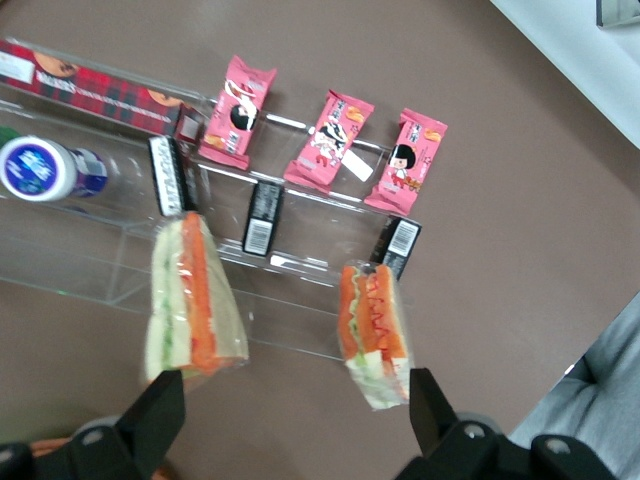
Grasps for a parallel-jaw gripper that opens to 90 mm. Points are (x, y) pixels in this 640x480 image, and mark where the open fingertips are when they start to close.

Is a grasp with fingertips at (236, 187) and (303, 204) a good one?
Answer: Yes

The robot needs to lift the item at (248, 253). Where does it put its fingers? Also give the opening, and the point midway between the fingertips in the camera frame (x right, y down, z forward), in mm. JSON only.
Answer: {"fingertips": [[236, 209], [291, 229]], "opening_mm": 60, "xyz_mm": [-62, -22, 401]}

